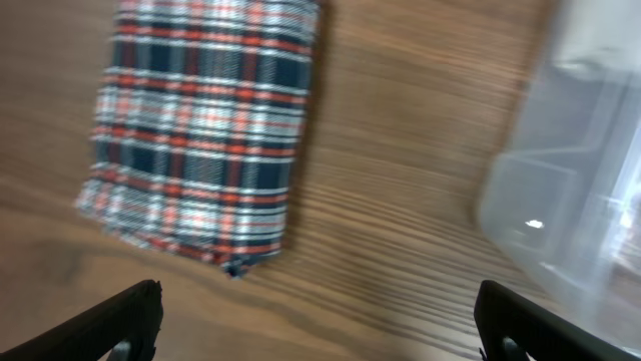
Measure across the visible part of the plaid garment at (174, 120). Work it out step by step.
Actual span ~ 15.1 cm
Edge pixels: (96, 106), (296, 142)
Span in pixels = sqrt((296 - 96)**2 + (142 - 106)**2) = 203 px
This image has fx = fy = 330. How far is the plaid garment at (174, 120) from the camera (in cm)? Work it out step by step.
Distance = focal length * actual span / span in pixels = 330 * 15.1 / 203 = 24.5 cm
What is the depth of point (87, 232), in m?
0.288
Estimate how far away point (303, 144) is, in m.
0.276
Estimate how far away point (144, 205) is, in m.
0.237
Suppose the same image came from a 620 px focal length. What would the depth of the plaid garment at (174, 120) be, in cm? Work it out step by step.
Distance = focal length * actual span / span in pixels = 620 * 15.1 / 203 = 46.1 cm
